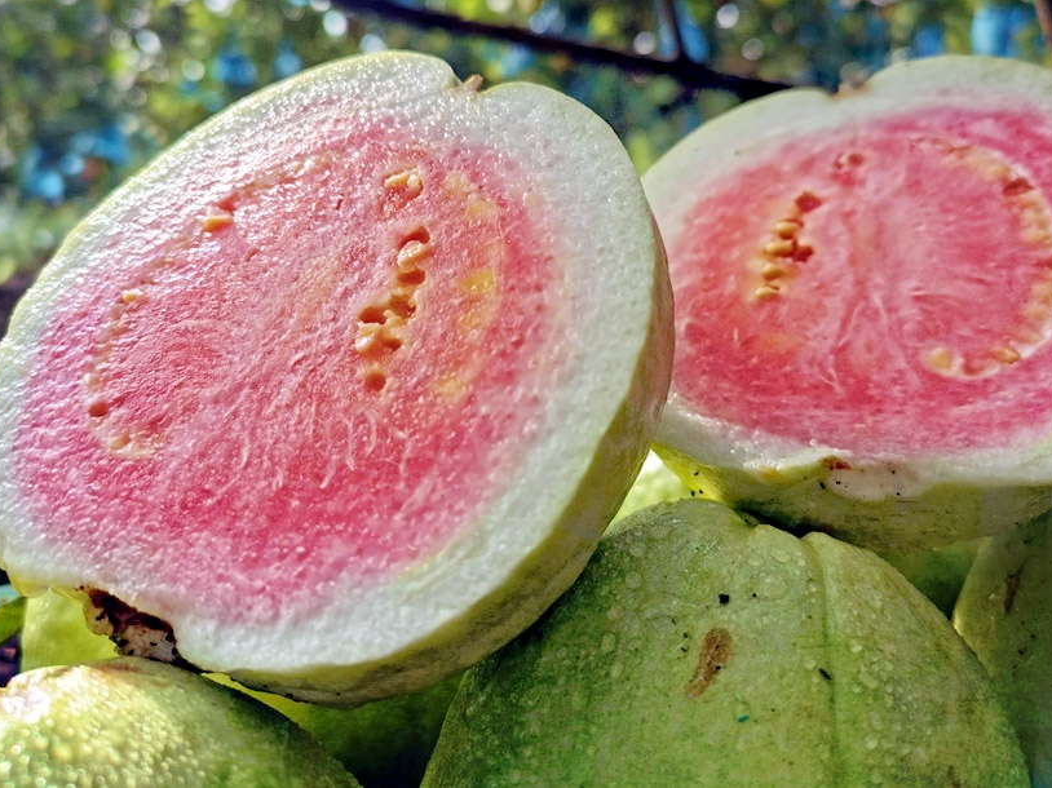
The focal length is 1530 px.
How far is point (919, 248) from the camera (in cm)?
22.2
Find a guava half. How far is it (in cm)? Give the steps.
Pixel: (335, 384)
Edge pixels: (14, 575), (640, 193)
Size in pixels = sqrt((640 - 14)^2 + (575 - 193)^2) = 733 px
True size ≈ 8.8 cm
Distance from the camera = focal length * true size / size in pixels = 1530 * 8.8 / 733 = 18.4 cm
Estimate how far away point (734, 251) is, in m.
0.23
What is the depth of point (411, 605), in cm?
16.7
